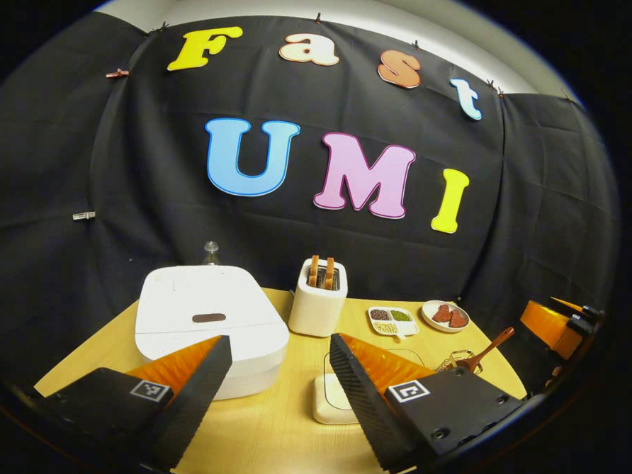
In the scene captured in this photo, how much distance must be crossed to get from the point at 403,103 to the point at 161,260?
1169 millimetres

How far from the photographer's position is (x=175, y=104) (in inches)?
22.72

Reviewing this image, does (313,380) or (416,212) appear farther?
(416,212)

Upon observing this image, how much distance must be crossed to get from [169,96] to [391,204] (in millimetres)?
954

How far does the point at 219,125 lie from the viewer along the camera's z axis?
0.641m

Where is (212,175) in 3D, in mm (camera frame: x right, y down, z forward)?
(-346, -241, 686)

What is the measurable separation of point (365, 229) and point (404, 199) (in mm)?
199

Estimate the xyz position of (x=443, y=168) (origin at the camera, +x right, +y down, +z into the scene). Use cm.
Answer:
(50.8, -29.6, 75.0)

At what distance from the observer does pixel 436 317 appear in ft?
2.136

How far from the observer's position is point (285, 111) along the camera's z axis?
66.1cm

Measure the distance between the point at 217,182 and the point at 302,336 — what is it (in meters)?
0.609

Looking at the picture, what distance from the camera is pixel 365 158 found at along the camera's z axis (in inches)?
28.99

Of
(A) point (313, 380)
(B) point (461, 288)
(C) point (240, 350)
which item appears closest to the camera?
(C) point (240, 350)

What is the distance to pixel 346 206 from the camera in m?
0.777

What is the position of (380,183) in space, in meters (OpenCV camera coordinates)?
(0.235, -0.214, 0.766)

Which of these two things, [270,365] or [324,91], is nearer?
[270,365]

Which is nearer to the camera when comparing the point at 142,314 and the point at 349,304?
the point at 142,314

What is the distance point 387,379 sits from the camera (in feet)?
0.284

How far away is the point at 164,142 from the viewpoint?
60.7cm

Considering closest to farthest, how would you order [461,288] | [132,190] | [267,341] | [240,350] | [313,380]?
[240,350] < [267,341] < [313,380] < [132,190] < [461,288]

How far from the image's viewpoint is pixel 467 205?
78.4 cm

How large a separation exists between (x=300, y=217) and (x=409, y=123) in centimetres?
59.1

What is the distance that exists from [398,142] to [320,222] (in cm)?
44.9
